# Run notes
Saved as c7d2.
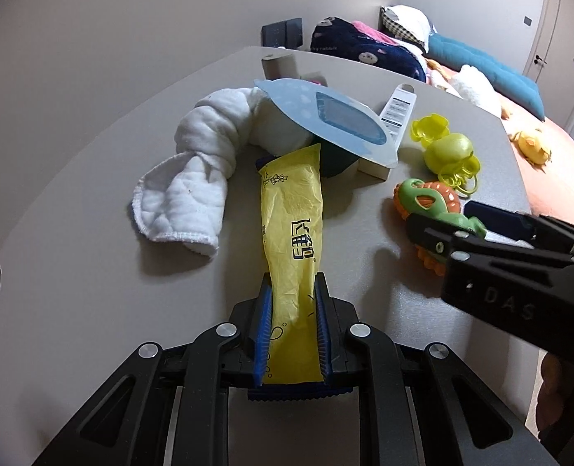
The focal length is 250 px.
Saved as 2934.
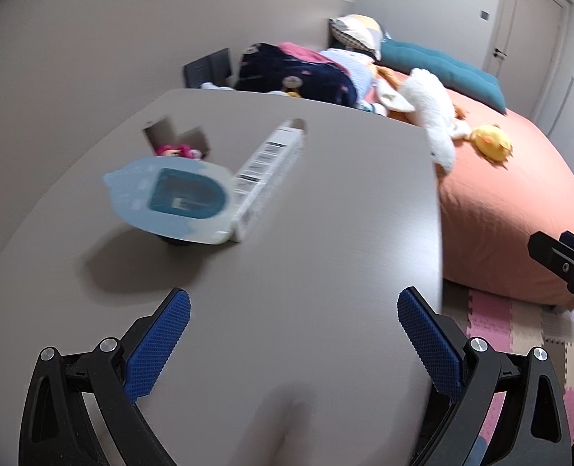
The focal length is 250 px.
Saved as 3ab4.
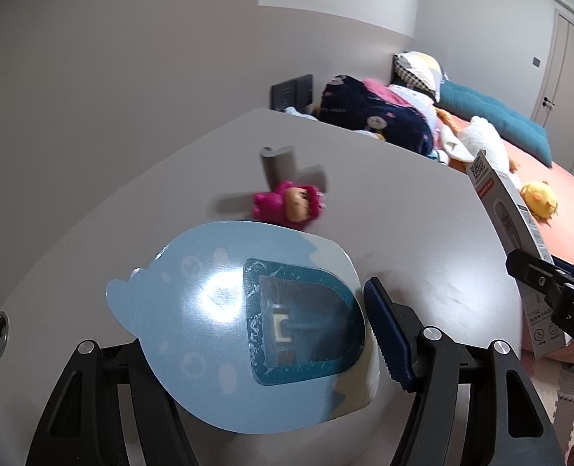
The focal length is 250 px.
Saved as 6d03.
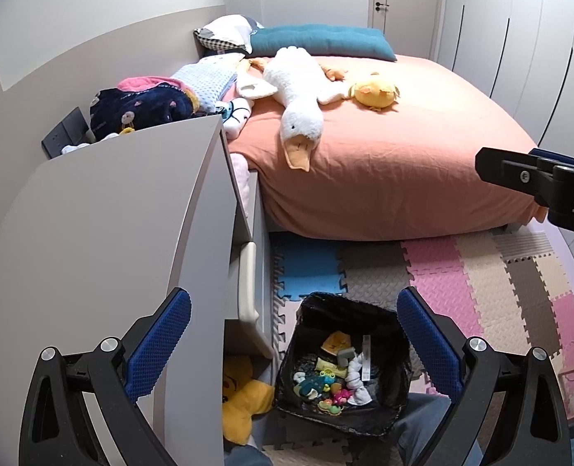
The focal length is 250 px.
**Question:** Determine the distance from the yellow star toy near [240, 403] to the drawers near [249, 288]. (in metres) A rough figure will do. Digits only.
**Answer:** 0.43

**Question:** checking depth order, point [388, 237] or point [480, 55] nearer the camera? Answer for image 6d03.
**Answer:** point [388, 237]

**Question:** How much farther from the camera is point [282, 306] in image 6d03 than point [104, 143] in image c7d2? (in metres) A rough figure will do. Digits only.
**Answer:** 0.70

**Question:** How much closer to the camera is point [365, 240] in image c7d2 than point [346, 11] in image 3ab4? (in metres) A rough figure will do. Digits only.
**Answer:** 0.40

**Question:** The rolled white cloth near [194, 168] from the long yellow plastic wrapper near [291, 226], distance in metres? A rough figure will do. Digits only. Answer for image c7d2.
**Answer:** 0.08

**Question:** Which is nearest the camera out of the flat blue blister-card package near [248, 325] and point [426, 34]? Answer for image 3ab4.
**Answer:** flat blue blister-card package near [248, 325]

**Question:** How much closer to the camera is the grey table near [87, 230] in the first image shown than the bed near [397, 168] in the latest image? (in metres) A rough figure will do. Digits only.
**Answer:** 0.60

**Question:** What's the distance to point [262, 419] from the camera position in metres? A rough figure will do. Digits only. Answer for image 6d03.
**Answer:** 0.67

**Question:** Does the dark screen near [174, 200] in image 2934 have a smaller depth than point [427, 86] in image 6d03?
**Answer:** Yes

